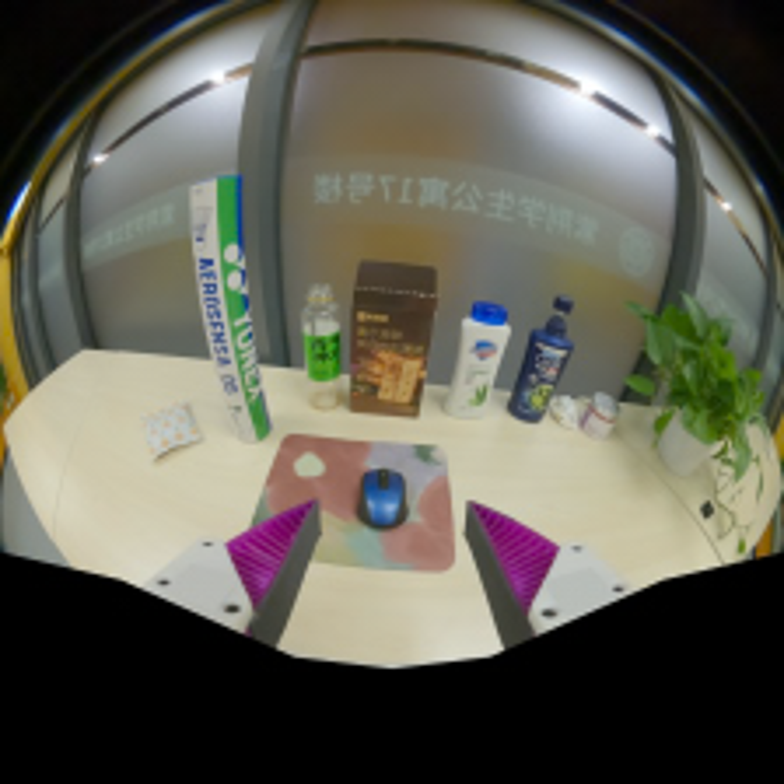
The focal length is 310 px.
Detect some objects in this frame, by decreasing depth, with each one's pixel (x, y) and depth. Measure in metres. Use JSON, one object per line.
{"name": "small white jar", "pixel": [600, 414], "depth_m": 0.479}
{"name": "dark blue bottle", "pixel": [551, 351], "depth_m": 0.446}
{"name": "white bottle with blue cap", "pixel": [488, 330], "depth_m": 0.435}
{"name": "clear plastic bottle", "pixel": [320, 320], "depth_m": 0.432}
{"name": "colorful mouse pad", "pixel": [306, 467], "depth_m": 0.420}
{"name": "small patterned packet", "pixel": [166, 428], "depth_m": 0.411}
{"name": "brown cardboard box", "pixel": [393, 302], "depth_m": 0.407}
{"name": "blue computer mouse", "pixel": [383, 491], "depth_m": 0.360}
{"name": "shuttlecock tube", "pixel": [215, 204], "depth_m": 0.237}

